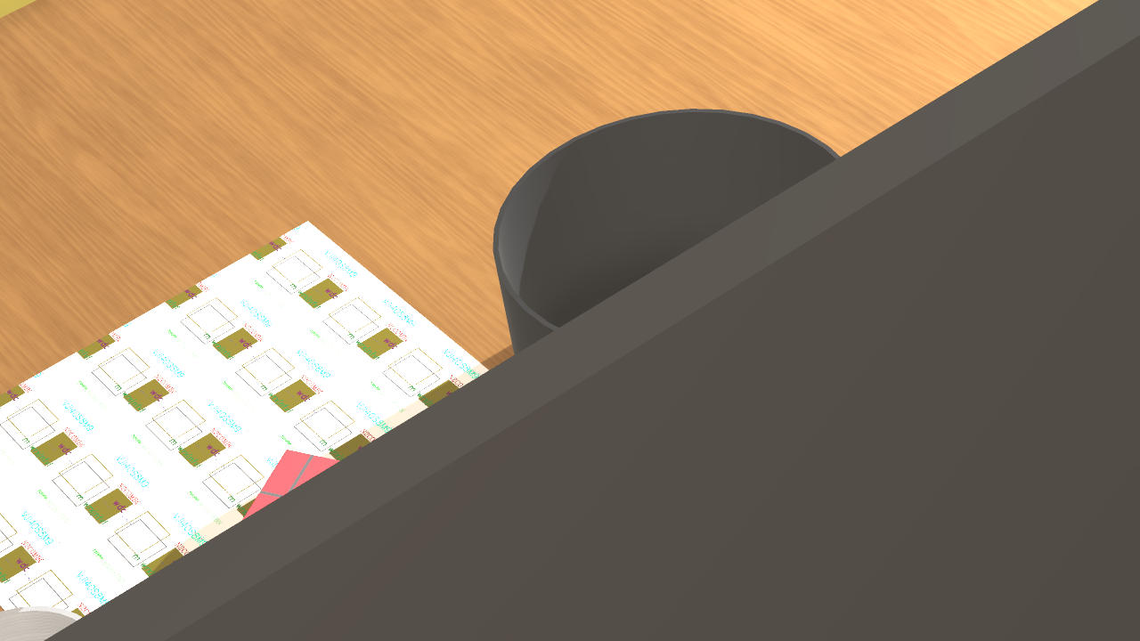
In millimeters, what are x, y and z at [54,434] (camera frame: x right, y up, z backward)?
(-293, -65, -1420)

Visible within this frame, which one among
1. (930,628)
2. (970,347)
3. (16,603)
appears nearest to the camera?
(970,347)

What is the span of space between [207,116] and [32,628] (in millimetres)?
527

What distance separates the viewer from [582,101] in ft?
5.235

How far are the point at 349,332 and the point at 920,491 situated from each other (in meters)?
0.736

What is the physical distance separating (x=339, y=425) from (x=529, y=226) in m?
0.155

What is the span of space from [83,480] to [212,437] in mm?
75

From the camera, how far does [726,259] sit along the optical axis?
2.165 ft

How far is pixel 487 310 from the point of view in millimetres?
1458

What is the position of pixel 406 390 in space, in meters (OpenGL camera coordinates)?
(-0.093, -0.040, -1.415)

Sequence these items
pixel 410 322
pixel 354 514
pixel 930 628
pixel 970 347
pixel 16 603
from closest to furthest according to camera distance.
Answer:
pixel 354 514 → pixel 970 347 → pixel 930 628 → pixel 16 603 → pixel 410 322

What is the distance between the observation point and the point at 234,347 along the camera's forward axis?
4.782 ft

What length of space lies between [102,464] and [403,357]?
0.591 feet

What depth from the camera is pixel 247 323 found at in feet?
4.830

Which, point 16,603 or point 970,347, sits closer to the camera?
point 970,347

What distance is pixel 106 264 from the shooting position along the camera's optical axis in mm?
1527

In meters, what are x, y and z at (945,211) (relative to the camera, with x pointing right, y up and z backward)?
(0.105, 0.030, -0.695)

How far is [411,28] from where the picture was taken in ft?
5.495

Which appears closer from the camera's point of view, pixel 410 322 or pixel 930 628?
pixel 930 628

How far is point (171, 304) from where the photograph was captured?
149.2 centimetres

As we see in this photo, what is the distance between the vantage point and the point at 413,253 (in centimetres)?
150.3

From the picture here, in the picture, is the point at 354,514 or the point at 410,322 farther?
the point at 410,322

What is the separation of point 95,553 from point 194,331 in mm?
176
